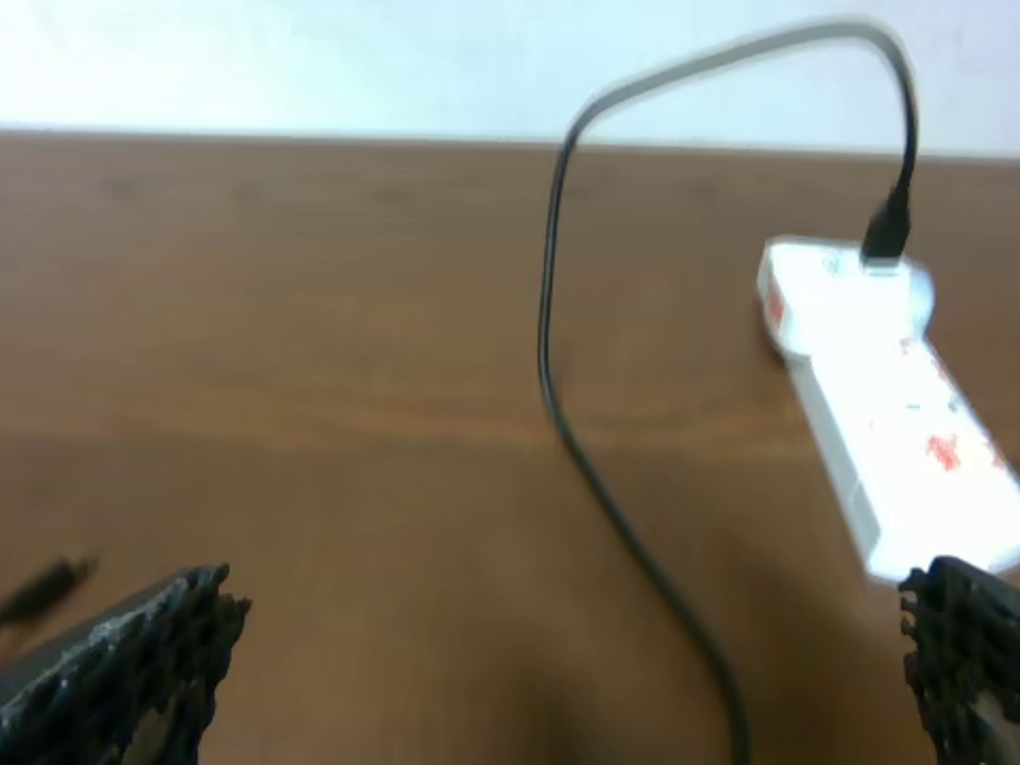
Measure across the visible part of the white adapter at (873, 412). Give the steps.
Real span ≈ 5.7 cm
Edge pixels: (817, 439), (948, 377)
Span in the image = √((948 - 817)² + (439 - 377)²) = 145 px
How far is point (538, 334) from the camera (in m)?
0.361
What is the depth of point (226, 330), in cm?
36.7
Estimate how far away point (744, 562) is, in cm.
25.4
